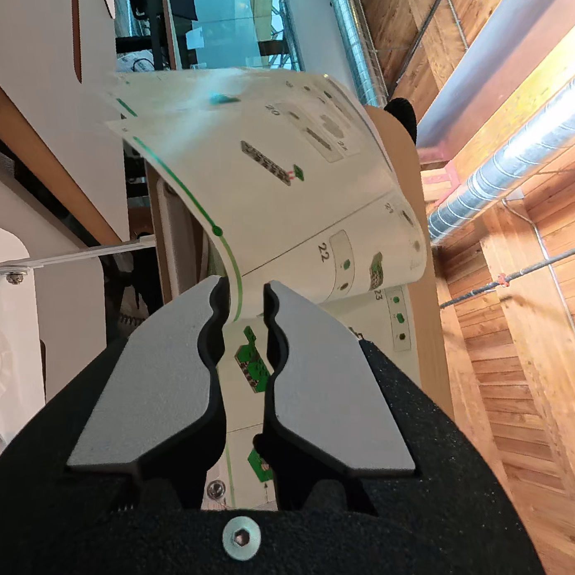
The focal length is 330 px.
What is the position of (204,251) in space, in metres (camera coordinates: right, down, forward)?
(-0.051, -0.021, 0.196)

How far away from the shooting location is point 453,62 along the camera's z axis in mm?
3499

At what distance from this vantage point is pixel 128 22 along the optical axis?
329.7 centimetres

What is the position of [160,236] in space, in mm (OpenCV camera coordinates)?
(-86, -34, 216)

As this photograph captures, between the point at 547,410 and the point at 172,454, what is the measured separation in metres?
3.316

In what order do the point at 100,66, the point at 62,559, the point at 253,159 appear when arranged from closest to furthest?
the point at 62,559
the point at 253,159
the point at 100,66

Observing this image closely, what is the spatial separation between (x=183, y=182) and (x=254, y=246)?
0.043 meters

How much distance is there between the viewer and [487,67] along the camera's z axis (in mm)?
2167

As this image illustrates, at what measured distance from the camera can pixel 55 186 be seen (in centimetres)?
32.6

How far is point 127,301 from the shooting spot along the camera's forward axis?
225.2cm

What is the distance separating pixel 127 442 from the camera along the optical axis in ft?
0.201

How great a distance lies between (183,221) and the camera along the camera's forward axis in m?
0.206

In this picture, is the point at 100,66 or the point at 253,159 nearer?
the point at 253,159

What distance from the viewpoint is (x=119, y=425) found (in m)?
0.064

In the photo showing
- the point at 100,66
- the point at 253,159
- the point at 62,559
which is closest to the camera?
the point at 62,559

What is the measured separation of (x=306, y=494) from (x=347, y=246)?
156 mm

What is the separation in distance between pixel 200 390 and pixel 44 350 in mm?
318

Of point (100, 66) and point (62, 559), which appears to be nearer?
point (62, 559)

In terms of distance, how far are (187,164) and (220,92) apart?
0.264 feet

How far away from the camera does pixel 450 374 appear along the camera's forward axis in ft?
12.562

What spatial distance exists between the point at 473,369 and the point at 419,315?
13.620ft

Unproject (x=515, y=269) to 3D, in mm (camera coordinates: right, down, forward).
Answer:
(1759, -124, 2909)
